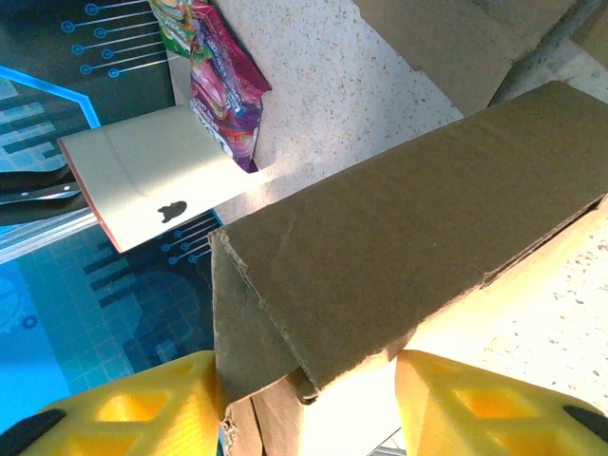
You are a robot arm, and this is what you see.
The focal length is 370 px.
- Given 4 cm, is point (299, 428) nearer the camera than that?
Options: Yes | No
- No
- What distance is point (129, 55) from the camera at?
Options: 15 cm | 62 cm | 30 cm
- 62 cm
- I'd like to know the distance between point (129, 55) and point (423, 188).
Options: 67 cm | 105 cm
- 67 cm
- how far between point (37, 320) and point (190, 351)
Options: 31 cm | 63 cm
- 31 cm
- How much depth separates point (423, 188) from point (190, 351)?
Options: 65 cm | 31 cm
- 65 cm
